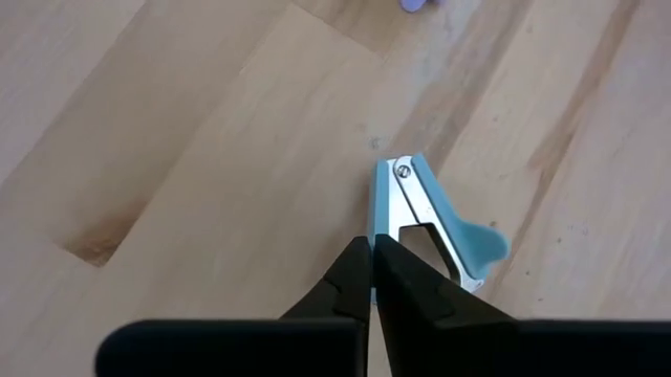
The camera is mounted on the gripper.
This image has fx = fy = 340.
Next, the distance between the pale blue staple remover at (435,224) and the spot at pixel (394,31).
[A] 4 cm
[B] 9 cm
B
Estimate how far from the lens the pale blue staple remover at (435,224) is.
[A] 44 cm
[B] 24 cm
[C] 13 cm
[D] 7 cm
C
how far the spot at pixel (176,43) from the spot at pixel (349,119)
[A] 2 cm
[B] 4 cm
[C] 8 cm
C
